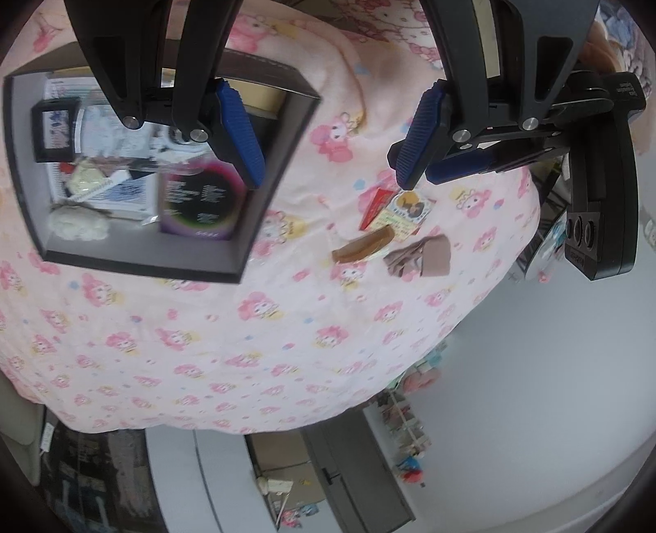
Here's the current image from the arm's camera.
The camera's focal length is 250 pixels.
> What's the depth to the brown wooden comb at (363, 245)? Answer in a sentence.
The brown wooden comb at (363, 245) has a depth from the camera of 18.1 in.
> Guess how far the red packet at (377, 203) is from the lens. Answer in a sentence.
The red packet at (377, 203) appears at a camera distance of 16.0 in.
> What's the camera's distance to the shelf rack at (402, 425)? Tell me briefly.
The shelf rack at (402, 425) sits 78.4 in from the camera.
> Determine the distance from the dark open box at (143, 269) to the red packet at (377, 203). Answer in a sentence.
Measured in 3D, the distance from the dark open box at (143, 269) to the red packet at (377, 203) is 14.0 in.
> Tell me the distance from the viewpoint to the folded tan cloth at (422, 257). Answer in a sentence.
Looking through the camera, the folded tan cloth at (422, 257) is about 19.9 in away.
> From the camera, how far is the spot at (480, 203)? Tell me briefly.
The spot at (480, 203) is at a depth of 17.7 in.
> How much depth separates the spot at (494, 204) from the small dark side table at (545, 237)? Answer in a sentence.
How much farther the small dark side table at (545, 237) is than the spot at (494, 204) from the camera: 22.4 in.
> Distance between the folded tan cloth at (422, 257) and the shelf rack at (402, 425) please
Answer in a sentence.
The Euclidean distance from the folded tan cloth at (422, 257) to the shelf rack at (402, 425) measures 90.9 in.
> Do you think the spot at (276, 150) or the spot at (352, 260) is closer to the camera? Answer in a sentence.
In this photo, of the spot at (276, 150) and the spot at (352, 260), the one closer to the camera is the spot at (276, 150).
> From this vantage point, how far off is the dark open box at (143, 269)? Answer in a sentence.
From the lens, the dark open box at (143, 269) is about 9.4 in away.
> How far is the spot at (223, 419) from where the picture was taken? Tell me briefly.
The depth at the spot at (223, 419) is 32.1 in.
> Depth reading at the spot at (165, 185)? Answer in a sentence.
From the lens, the spot at (165, 185) is about 9.1 in away.
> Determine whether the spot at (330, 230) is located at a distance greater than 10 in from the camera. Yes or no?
yes
